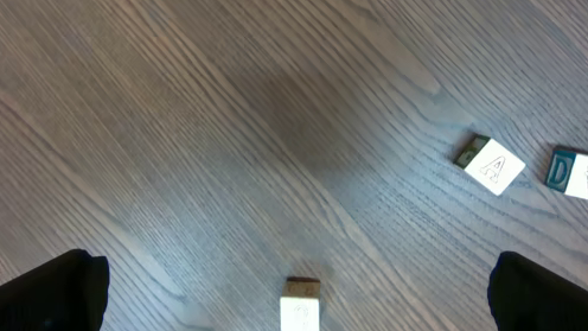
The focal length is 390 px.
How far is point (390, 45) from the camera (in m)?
0.30
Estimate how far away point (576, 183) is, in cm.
26.5
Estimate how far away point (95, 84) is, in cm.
34.7
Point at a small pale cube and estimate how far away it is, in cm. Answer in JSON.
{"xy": [299, 301], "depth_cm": 30.3}
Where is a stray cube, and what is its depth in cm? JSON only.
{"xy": [486, 160], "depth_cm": 27.1}
